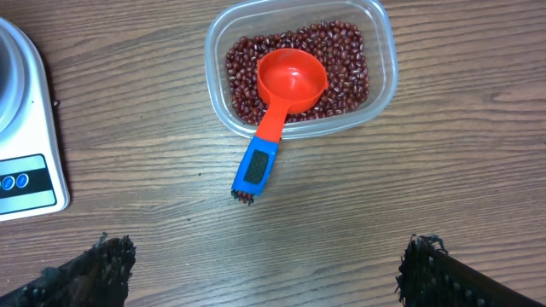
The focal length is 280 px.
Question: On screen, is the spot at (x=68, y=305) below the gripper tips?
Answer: Yes.

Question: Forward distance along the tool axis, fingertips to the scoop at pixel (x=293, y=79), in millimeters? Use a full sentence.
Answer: Ignoring sideways offset, the scoop at pixel (x=293, y=79) is ahead of the fingertips along the tool axis by 208 millimeters.

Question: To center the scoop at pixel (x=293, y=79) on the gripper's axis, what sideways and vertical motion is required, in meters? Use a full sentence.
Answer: To line the gripper up with the scoop at pixel (x=293, y=79) in its own frame, it should move 0.021 meters right and 0.022 meters up.

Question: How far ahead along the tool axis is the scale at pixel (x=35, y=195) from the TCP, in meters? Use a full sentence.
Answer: To be level with the scale at pixel (x=35, y=195), the gripper must still advance 0.168 meters.

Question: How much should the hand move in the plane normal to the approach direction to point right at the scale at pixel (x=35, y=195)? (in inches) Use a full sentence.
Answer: In the end effector's frame, pointing the fingers straight at the scale at pixel (x=35, y=195) calls for a shift of 9.7 inches left and 3.5 inches down.

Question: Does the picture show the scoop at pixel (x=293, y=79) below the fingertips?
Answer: No.

